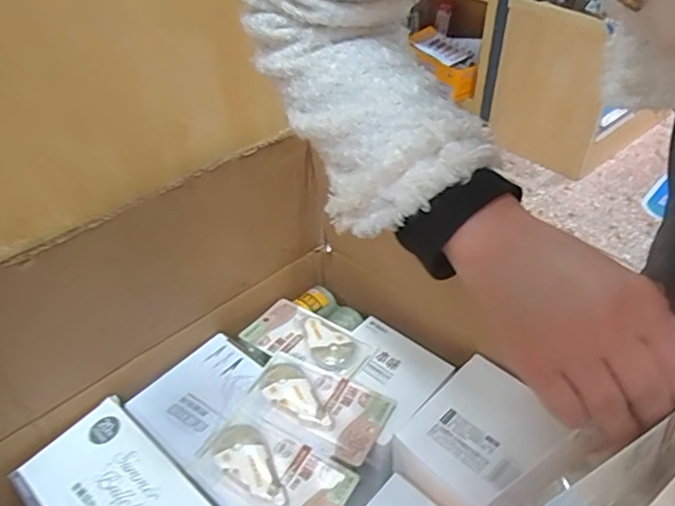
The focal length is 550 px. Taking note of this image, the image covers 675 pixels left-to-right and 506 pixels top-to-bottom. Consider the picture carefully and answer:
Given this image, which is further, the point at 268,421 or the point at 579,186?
the point at 579,186

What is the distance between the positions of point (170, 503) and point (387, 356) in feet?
0.967

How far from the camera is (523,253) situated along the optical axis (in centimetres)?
27.4

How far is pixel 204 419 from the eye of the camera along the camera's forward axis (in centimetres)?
62.7

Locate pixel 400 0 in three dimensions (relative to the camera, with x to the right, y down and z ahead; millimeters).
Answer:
(36, -145, 317)

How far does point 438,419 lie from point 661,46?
1.504 ft

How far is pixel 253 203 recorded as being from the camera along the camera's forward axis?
2.112 ft

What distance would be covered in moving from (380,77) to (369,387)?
16.45 inches

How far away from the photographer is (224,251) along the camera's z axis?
0.661 m

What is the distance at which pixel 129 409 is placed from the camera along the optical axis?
643mm

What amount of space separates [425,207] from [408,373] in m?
0.411

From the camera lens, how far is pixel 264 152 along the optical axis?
23.79 inches

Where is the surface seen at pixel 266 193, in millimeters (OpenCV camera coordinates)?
(-83, -70, 648)

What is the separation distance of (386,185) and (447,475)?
1.222 feet

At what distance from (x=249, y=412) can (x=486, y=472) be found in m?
0.263

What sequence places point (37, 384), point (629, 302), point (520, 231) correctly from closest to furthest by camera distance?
1. point (629, 302)
2. point (520, 231)
3. point (37, 384)

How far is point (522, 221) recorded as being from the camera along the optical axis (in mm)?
286

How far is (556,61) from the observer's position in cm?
141.4

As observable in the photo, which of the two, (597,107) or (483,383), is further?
(597,107)

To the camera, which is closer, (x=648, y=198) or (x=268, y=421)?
(x=268, y=421)

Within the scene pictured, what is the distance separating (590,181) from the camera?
55.50 inches

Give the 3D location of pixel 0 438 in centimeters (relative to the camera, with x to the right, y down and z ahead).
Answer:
(-34.0, 18.7, 56.7)

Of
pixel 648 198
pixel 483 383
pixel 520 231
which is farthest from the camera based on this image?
pixel 648 198
